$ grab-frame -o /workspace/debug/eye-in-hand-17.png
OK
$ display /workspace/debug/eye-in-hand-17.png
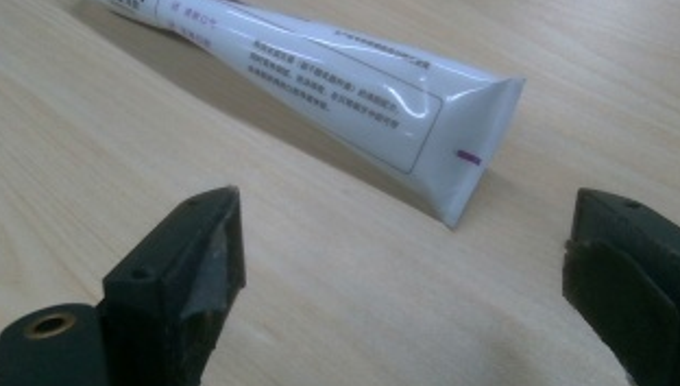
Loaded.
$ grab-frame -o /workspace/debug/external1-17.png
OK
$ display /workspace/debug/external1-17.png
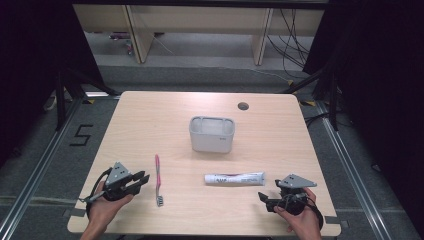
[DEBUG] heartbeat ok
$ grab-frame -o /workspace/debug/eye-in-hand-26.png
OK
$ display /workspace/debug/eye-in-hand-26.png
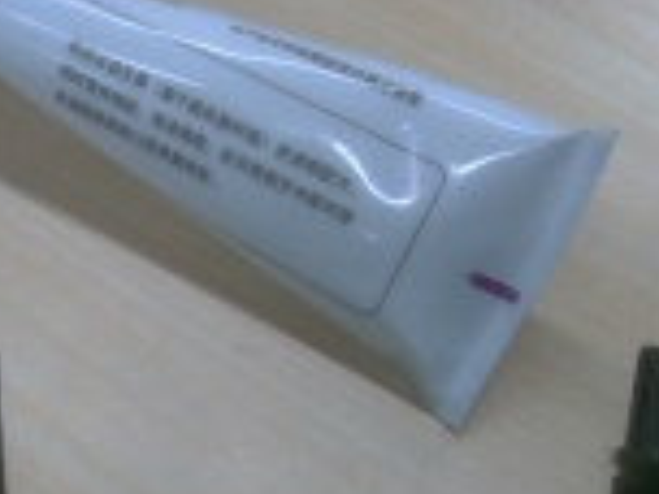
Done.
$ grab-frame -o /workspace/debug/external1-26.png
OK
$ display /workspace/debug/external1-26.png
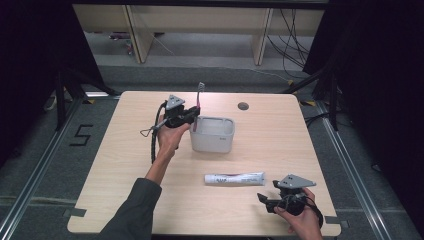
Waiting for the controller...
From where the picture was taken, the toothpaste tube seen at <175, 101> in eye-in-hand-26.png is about 15 centimeters away.
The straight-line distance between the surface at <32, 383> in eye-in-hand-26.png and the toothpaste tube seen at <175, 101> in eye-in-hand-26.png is 5 centimeters.
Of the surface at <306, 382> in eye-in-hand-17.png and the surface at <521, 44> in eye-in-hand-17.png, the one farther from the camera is the surface at <521, 44> in eye-in-hand-17.png.
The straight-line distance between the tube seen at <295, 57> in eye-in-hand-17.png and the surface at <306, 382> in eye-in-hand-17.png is 10 centimeters.
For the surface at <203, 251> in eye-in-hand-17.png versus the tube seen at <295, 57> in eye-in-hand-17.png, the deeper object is the tube seen at <295, 57> in eye-in-hand-17.png.
